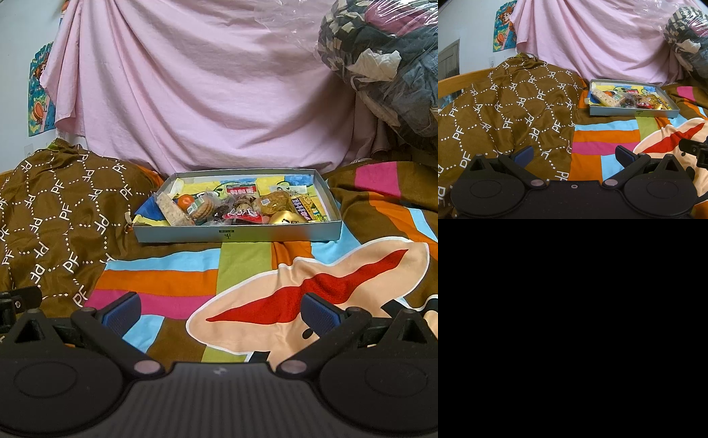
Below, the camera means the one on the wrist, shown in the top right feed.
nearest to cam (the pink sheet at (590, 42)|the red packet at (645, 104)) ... The red packet
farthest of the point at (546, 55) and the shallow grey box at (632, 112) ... The point at (546, 55)
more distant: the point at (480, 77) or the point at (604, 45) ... The point at (604, 45)
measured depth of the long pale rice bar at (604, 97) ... 42.0 cm
